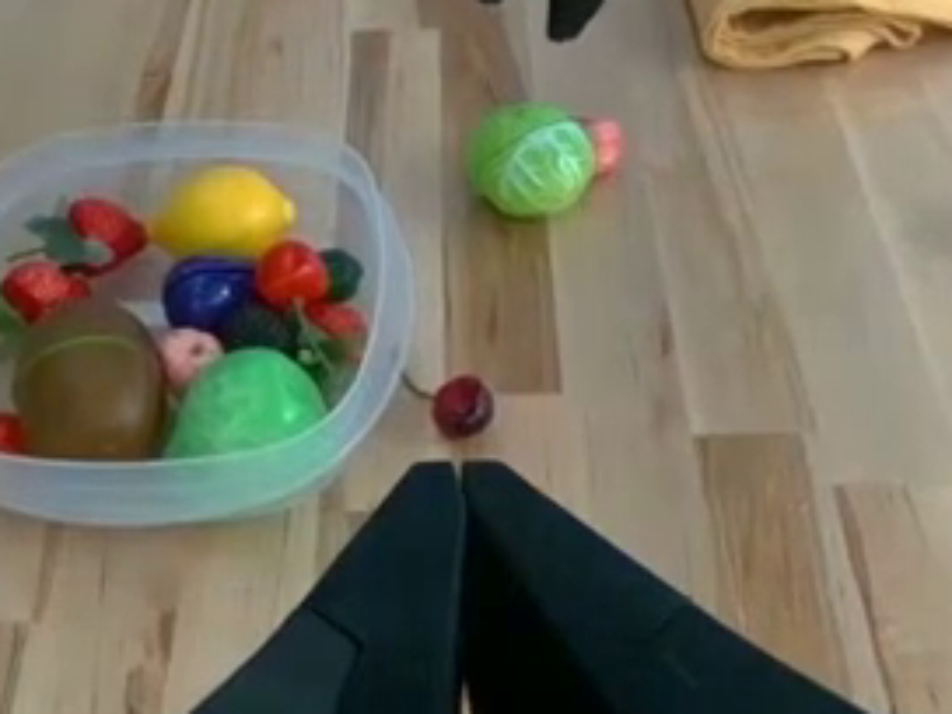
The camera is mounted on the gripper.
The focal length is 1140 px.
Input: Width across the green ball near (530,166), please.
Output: 0.049 metres
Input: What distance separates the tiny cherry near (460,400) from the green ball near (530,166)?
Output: 0.106 metres
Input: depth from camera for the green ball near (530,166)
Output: 0.449 metres
